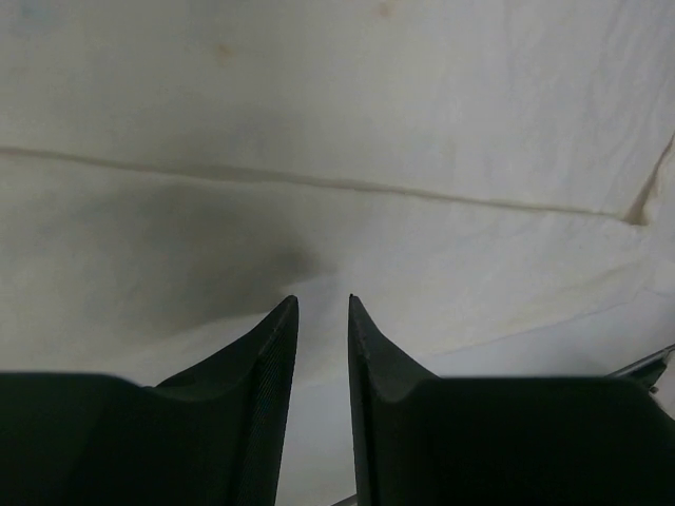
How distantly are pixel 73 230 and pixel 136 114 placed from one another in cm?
3.6

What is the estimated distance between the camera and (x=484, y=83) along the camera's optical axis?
154mm

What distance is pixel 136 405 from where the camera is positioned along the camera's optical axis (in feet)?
0.13

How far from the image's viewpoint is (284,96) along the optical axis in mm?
121

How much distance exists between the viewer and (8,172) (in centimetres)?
9.8

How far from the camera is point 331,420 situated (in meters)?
0.22

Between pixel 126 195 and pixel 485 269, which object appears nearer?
pixel 126 195

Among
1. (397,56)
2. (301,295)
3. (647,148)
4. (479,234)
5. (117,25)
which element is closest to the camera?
(117,25)

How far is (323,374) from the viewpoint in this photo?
7.75 inches

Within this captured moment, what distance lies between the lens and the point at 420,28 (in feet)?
0.43

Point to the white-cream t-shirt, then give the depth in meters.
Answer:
[338,127], 0.134 meters

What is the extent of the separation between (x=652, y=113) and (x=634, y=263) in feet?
0.45

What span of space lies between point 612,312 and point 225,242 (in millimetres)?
344

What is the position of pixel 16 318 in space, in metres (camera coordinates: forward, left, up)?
(0.116, 0.091, -0.018)

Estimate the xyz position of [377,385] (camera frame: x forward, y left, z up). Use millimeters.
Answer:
(71, -7, -22)

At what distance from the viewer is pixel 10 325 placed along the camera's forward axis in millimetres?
116

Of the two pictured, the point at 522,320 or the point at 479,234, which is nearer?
the point at 479,234

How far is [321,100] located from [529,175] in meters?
0.12
